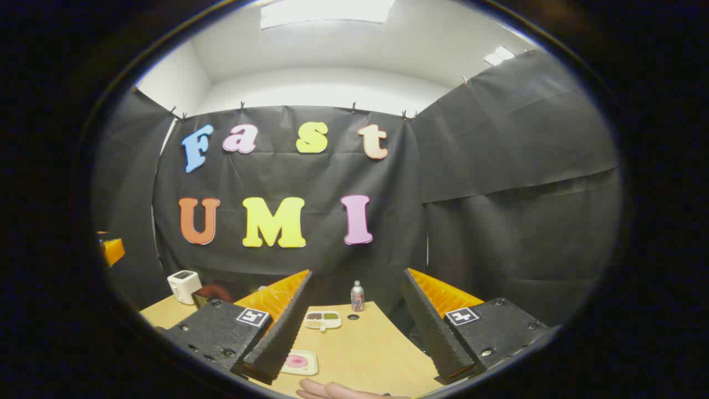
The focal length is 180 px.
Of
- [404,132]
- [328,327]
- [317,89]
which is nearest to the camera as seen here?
[328,327]

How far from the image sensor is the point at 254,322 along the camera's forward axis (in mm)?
61

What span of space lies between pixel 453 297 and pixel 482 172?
0.80m

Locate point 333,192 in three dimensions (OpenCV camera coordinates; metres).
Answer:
(-0.119, -0.070, 1.025)

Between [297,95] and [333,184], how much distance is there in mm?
1050

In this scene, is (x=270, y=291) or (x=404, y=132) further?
(x=404, y=132)

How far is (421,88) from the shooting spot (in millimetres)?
1749

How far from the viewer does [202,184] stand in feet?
2.55

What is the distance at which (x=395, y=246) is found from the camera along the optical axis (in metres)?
1.08

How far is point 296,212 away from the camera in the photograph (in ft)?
3.15

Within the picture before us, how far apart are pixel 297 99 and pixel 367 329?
5.395ft

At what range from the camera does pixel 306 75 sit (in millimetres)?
1395

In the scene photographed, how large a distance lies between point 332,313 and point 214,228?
2.687 feet

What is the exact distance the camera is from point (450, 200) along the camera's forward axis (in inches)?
34.92

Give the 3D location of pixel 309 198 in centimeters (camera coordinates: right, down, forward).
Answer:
(-25.8, -3.0, 100.1)

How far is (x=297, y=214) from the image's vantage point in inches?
37.70

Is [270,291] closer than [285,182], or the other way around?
[270,291]

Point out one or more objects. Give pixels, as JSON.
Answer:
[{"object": "pink doughnut", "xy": [298, 361]}]
